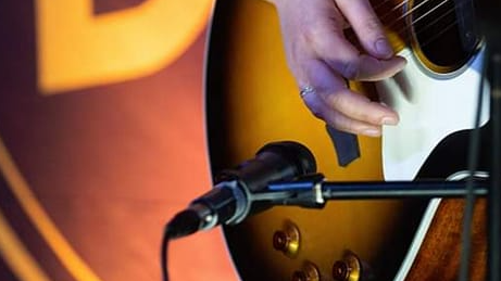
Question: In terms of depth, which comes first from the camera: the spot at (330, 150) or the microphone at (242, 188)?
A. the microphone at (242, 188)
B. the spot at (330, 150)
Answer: A

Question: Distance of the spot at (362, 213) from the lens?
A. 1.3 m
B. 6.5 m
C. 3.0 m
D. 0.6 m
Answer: A

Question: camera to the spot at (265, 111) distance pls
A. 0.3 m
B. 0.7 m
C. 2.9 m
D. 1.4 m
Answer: D

